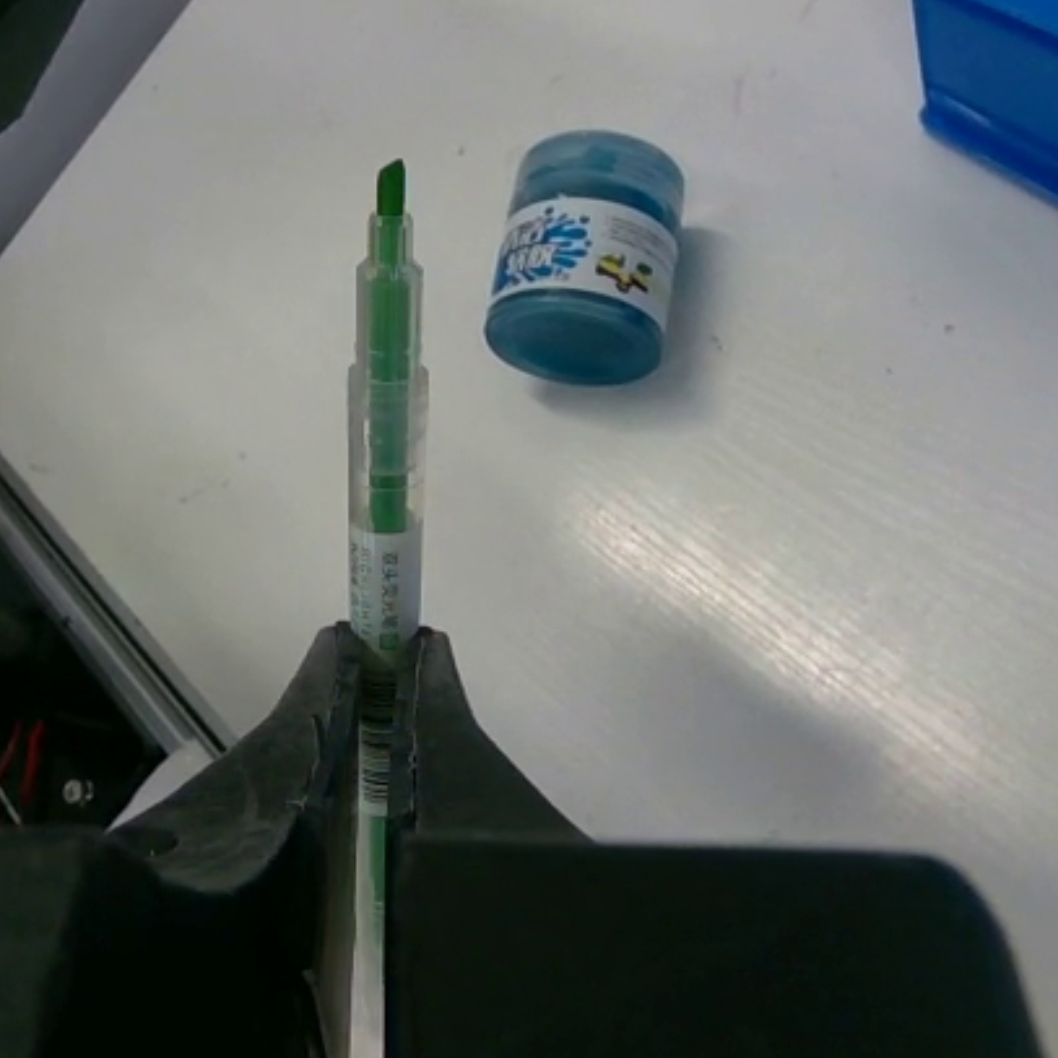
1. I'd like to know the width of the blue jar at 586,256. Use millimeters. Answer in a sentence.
The real width of the blue jar at 586,256 is roughly 61 mm.
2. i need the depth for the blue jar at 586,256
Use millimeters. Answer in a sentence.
In camera coordinates, the blue jar at 586,256 has a depth of 342 mm.
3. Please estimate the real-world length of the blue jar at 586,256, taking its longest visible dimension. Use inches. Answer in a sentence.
In the real world, the longest dimension of the blue jar at 586,256 is about 4 in.
